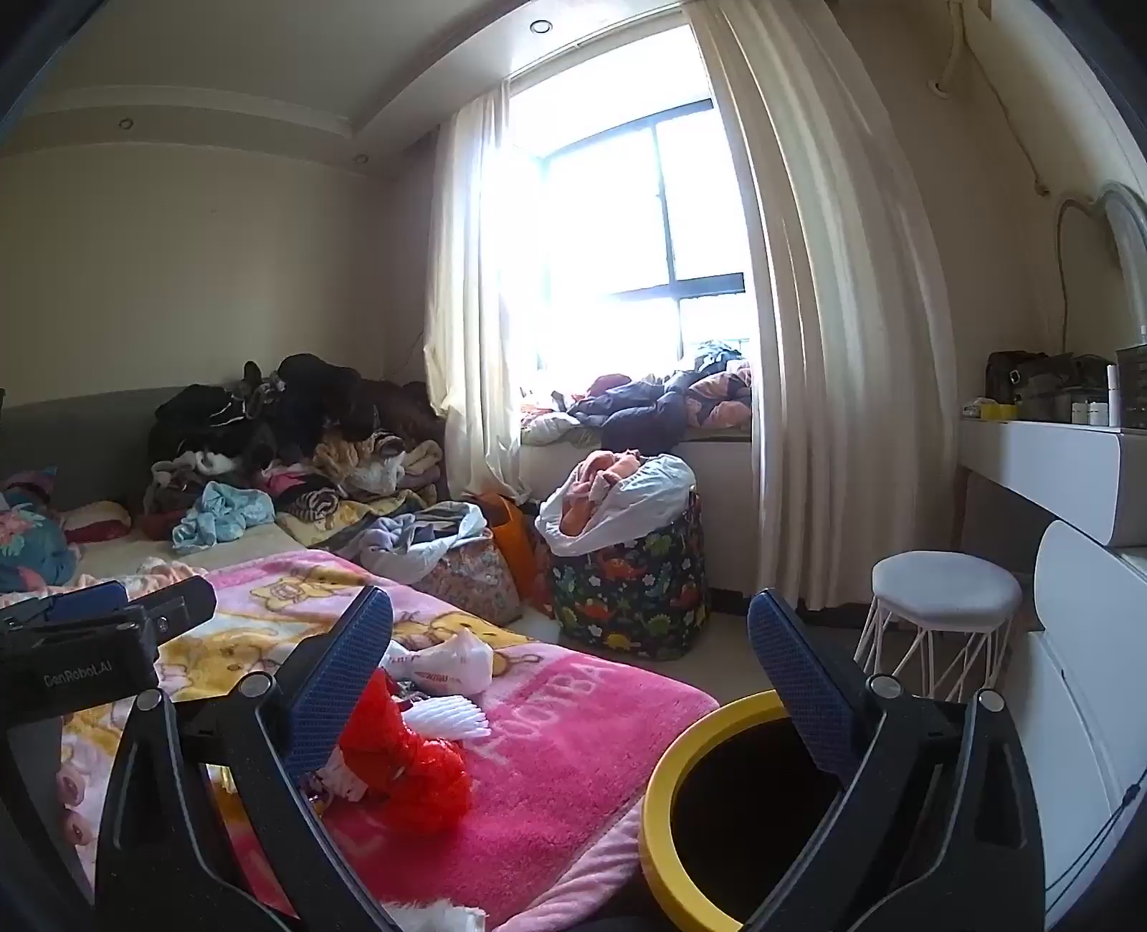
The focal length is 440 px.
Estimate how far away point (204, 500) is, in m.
1.094
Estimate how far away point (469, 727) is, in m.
0.283
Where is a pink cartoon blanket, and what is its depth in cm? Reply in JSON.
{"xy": [543, 846], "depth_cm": 20.8}
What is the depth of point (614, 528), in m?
1.220
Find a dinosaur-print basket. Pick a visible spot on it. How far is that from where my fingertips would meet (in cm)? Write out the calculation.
Where the fingertips would meet: pixel (574, 592), depth ≈ 12.9 cm
Dinosaur-print basket: pixel (639, 596), depth ≈ 123.8 cm
Forward = object depth - fingertip depth = 123.8 - 12.9 = 110.9 cm
Right of the fingertips ≈ 19.7 cm
Down from the fingertips ≈ 32.9 cm
Distance = sqrt(forward^2 + right^2 + down^2) = sqrt(110.9^2 + 19.7^2 + 32.9^2) = 117.3 cm
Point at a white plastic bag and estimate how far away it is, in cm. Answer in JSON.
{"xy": [643, 502], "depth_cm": 121.5}
